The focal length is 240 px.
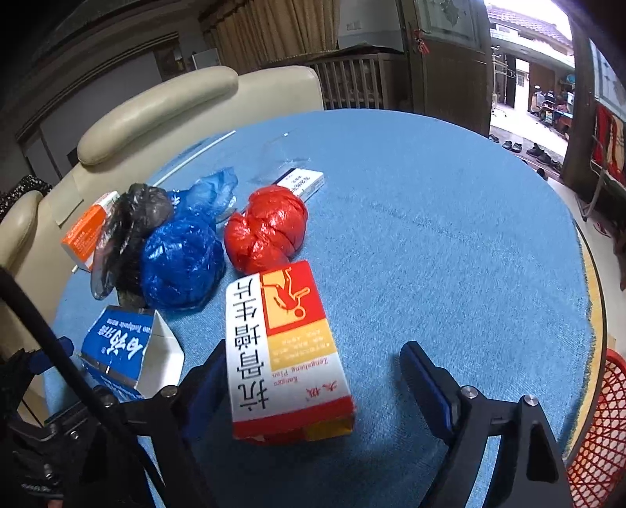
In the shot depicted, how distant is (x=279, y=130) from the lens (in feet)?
1.581

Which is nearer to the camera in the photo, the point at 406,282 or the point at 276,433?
the point at 276,433

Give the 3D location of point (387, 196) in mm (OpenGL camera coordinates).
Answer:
(72, 79, -230)

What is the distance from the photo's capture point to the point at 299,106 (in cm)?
74.2

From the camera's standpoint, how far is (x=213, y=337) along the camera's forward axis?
0.156 m

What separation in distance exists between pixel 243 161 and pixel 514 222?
0.410 meters

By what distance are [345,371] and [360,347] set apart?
17 millimetres

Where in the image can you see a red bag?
(266, 231)

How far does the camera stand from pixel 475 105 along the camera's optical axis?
4.324 feet

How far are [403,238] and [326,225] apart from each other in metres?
0.070

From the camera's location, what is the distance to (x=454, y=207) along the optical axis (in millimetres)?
203

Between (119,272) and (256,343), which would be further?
(119,272)

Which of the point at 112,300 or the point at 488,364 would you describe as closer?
the point at 488,364

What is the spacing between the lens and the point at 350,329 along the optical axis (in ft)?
0.470

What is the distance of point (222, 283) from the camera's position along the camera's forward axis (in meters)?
0.189

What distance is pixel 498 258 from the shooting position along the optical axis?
0.153 metres

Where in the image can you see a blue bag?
[180,262]

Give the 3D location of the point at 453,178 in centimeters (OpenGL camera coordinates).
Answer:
(16.5, 11.5, -23.9)

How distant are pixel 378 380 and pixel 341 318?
0.046m

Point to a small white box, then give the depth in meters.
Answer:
[301,182], 0.246 meters

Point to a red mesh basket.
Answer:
[603,430]
